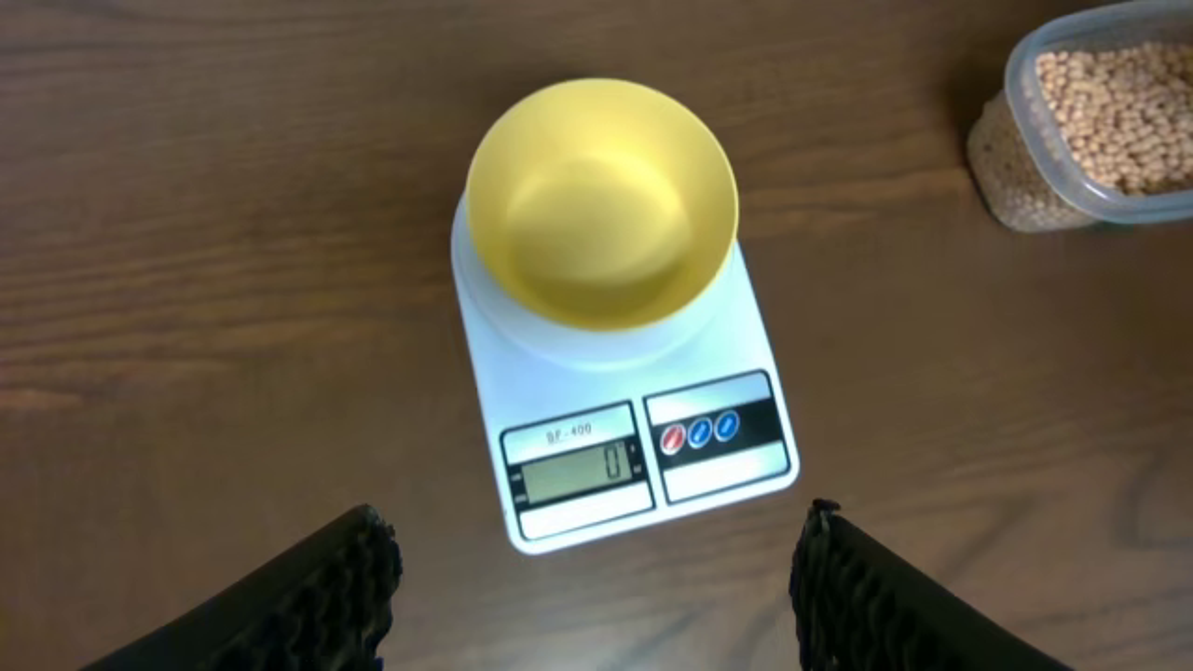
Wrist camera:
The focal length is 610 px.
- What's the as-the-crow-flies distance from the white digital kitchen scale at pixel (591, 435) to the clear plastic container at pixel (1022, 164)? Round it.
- 28 cm.
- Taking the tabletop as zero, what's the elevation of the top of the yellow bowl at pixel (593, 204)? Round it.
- 8 cm.
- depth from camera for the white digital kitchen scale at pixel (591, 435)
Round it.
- 30 cm.
